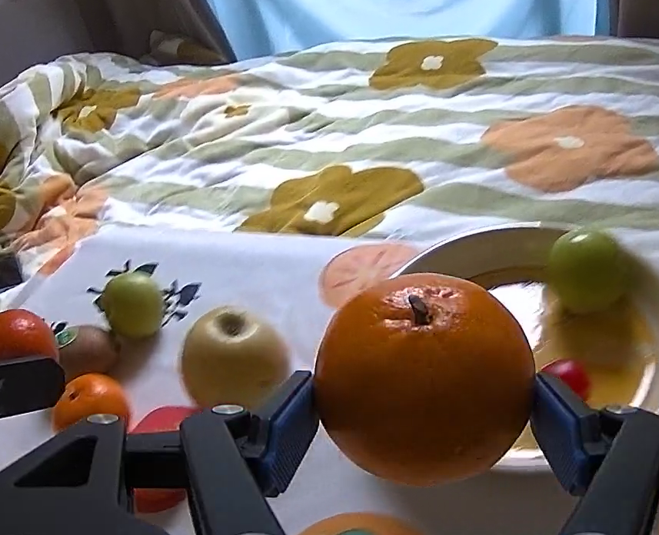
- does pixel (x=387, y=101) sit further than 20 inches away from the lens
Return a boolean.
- True
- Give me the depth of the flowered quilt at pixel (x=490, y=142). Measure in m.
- Approximately 0.890 meters.
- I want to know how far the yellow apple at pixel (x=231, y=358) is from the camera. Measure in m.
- Close to 0.329 meters.
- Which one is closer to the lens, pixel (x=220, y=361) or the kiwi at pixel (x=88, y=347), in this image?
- Pixel (x=220, y=361) is closer to the camera.
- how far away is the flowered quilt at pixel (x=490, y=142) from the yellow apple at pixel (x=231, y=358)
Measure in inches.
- They're about 27.3 inches apart.
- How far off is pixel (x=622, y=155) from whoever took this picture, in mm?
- 787 millimeters.
